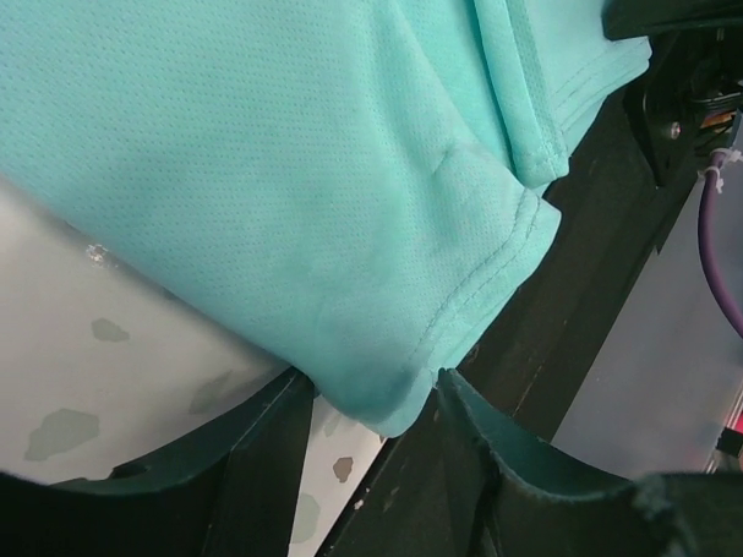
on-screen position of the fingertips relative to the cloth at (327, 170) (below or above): below
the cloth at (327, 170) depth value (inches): 5
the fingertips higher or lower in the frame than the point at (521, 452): higher
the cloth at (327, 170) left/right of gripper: left
